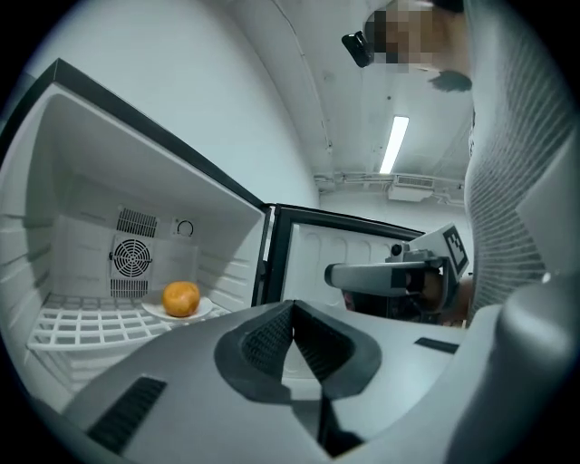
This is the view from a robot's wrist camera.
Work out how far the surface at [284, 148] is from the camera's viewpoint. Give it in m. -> ~1.638 meters
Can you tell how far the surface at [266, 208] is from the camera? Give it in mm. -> ~304 millimeters
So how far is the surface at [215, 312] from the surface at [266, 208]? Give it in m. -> ~0.271 meters
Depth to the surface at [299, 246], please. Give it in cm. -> ~27.7 centimeters
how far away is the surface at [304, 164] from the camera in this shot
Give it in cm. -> ~237.3 centimeters
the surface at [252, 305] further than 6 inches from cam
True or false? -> True
